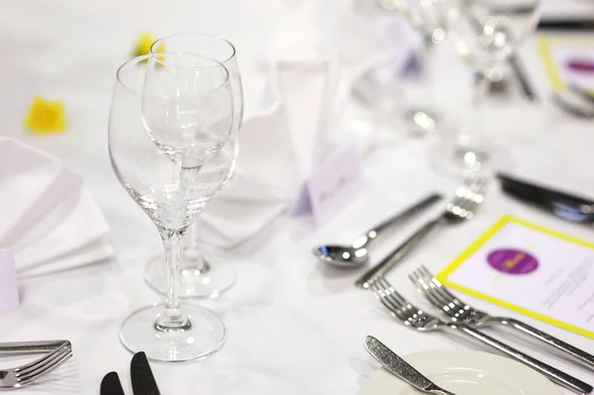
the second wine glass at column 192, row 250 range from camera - 35.1 in.
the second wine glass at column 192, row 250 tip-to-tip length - 7.5 in.
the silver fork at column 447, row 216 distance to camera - 37.7 in.
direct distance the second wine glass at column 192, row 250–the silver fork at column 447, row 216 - 8.3 in.
